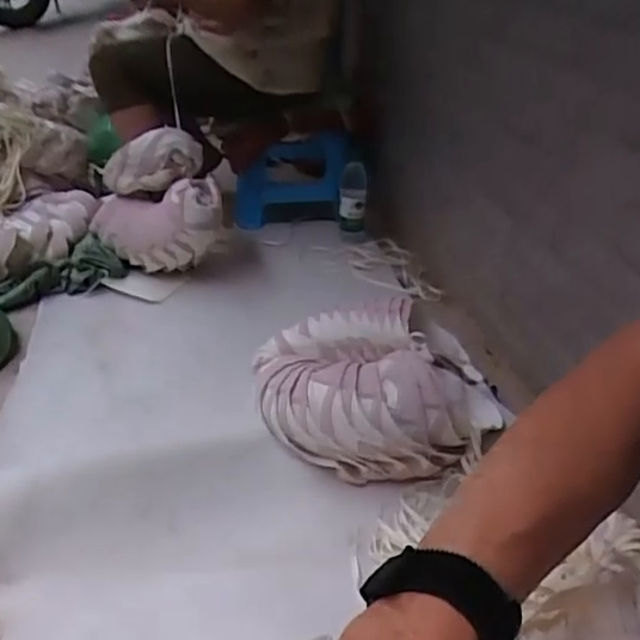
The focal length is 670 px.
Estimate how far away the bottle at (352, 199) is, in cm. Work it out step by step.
Edge pixels: (355, 161), (351, 236)
True size ≈ 18.0 cm
Size in pixels = √((355 - 351)² + (236 - 161)²) = 75 px
Distance = focal length · true size / size in pixels = 670 · 18.0 / 75 = 160.8 cm
